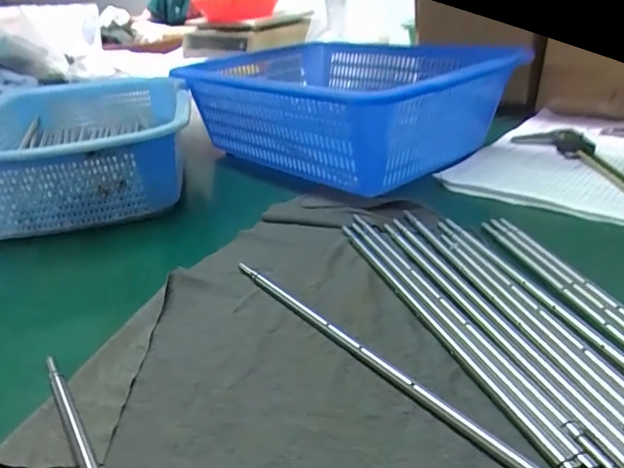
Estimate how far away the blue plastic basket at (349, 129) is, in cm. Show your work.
Endpoints: (168, 75), (508, 81)
Actual span ~ 41.5 cm
Span in pixels = sqrt((508 - 168)**2 + (81 - 75)**2) = 340 px
Focal length ~ 480 px
Distance from the camera = focal length * actual span / span in pixels = 480 * 41.5 / 340 = 58.6 cm
